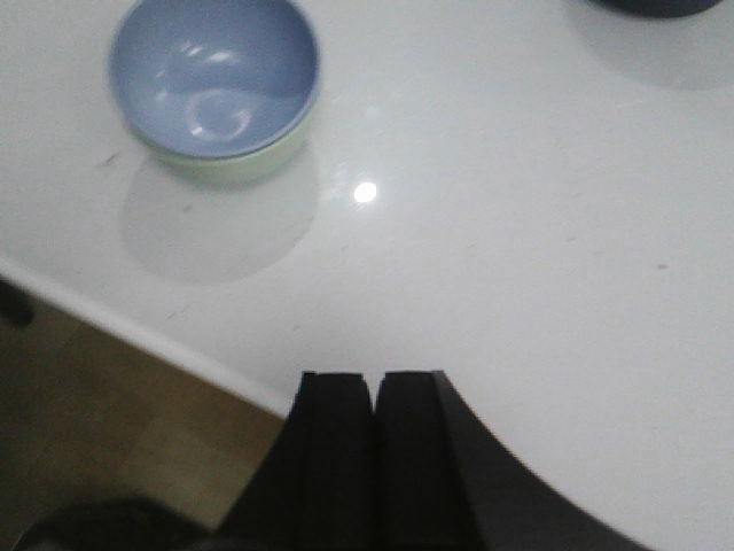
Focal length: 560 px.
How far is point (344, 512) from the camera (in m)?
0.077
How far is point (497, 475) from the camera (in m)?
0.082
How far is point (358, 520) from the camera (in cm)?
7.6
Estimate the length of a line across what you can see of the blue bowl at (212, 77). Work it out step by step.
True size ≈ 13.2 cm
Edge pixels: (110, 79), (317, 79)
Size in pixels = 317 - 110 = 207 px
